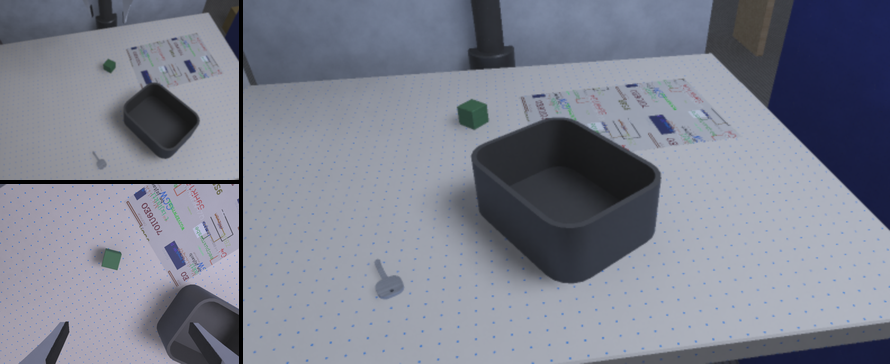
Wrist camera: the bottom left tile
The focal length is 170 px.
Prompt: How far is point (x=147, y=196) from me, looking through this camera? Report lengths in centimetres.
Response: 31.4

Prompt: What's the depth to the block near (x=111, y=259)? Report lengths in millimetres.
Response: 312

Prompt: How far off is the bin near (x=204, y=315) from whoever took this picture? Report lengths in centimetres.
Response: 38.8

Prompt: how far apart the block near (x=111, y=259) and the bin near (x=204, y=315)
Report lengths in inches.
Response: 10.2

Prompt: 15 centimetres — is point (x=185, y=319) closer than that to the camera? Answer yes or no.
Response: No.

